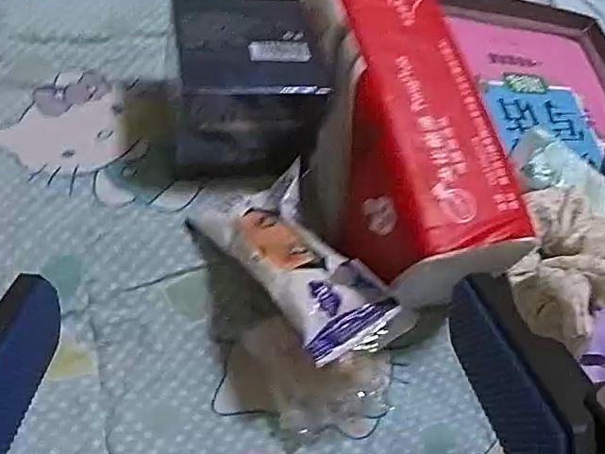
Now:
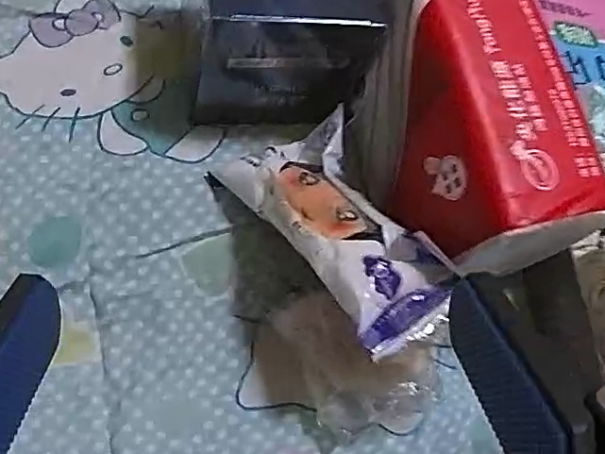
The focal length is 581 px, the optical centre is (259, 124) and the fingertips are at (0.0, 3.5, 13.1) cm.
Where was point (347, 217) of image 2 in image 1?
[297, 251]
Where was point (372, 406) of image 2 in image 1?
[327, 410]
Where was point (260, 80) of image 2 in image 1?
[230, 140]
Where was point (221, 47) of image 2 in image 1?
[193, 115]
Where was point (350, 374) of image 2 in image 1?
[306, 382]
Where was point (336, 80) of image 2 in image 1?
[294, 138]
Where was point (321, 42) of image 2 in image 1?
[282, 106]
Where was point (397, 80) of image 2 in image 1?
[341, 136]
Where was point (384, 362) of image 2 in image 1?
[330, 370]
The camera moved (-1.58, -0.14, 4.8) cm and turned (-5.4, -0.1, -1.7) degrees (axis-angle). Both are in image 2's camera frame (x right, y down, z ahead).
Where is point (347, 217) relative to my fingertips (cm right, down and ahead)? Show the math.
In image 1: (297, 251)
Lens distortion: small
Without the rotation = (297, 251) rotated by (5.4, 0.1, 1.7) degrees = (294, 196)
Parallax in x = 294 − 347 = -53 px
Pixels from centre = 294 − 259 = 35 px
Depth = (focal length × move right − pixels from centre × move ahead) ÷ parallax = (581 × (-1.58) − 35 × 4.8) ÷ (-53) = (-917.98 − 168) ÷ (-53) = -1085.98 ÷ (-53) = 20.5 cm
Right of the camera = (x − centre x) × depth ÷ focal length = (347 − 259) × 20.5 ÷ 581 = 3.1 cm
Down from the camera = (y − centre y) × depth ÷ focal length = (217 − 124) × 20.5 ÷ 581 = 3.3 cm
Offset = (right, down, depth) − fingertips = (3.1, 3.3, 20.5) − (0.0, 3.5, 13.1) = (3.1, -0.2, 7.4) cm
Is that point where the fingertips would close? no
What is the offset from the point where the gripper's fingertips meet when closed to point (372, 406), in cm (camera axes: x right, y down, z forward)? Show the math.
In image 1: (327, 410)
Lens distortion: noticeable, but triangulation still works here
Without the rotation = (327, 410) rotated by (5.4, 0.1, 1.7) degrees = (318, 347)
Parallax in y = 347 − 406 = -59 px
Pixels from centre = 347 − 124 = 223 px
Depth = (focal length × move down − pixels from centre × move ahead) ÷ parallax = (581 × (-0.14) − 223 × 4.8) ÷ (-59) = (-81.34 − 1070.4) ÷ (-59) = -1151.74 ÷ (-59) = 19.5 cm
Right of the camera ≈ 4.2 cm
Down from the camera ≈ 10.5 cm
Offset = (right, down, depth) − fingertips = (4.2, 10.5, 19.5) − (0.0, 3.5, 13.1) = (4.2, 7.0, 6.4) cm
Is that point where the fingertips would close? no
